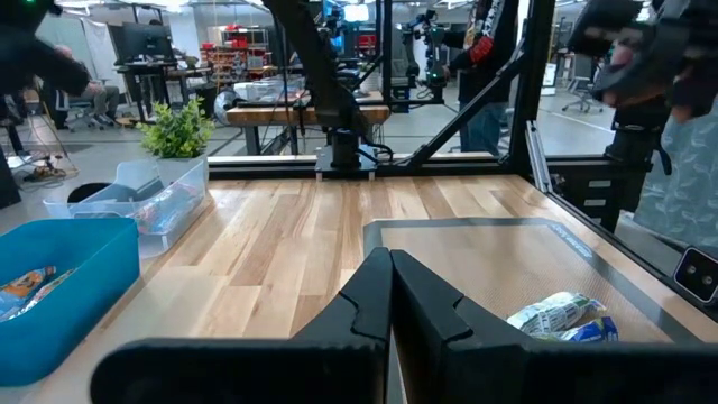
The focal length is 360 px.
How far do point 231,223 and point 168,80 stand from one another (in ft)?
13.990

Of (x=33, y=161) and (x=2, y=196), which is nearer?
(x=2, y=196)

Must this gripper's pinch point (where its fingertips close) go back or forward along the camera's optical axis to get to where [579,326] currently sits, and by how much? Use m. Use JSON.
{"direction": "forward", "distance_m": 0.233}

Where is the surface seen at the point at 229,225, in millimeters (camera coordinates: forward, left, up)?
(575, 210, -31)

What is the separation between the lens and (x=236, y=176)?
77.7 centimetres

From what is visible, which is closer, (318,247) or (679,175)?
(318,247)

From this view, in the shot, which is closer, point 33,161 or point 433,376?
point 433,376

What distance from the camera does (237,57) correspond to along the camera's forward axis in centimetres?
405.7

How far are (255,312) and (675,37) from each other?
17.62 inches

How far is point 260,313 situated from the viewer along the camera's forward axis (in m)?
0.379

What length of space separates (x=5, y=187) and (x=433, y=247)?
3.277m

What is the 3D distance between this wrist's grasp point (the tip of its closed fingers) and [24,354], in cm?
34.0

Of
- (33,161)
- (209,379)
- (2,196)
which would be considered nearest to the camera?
(209,379)

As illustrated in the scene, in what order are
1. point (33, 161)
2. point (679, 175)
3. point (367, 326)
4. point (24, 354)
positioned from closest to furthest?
point (367, 326), point (24, 354), point (679, 175), point (33, 161)

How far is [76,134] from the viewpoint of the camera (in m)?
4.136

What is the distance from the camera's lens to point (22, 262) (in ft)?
1.346

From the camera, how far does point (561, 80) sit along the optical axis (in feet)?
12.997

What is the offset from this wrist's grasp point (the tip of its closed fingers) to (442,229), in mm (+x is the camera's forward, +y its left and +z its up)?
(439, -112, -17)

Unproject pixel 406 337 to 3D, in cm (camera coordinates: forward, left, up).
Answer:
(8.1, -1.0, -2.9)

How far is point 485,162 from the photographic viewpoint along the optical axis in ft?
2.556

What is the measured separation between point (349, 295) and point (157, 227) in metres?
0.496

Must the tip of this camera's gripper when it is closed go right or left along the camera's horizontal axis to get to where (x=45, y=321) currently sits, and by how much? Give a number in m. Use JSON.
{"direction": "left", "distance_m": 0.267}

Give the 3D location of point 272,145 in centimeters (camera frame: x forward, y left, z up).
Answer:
(193.6, 47.8, 32.2)

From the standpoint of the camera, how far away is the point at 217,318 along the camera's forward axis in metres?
0.372

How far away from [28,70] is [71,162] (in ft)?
12.411

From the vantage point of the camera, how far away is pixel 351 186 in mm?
720

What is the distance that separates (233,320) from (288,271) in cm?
9.8
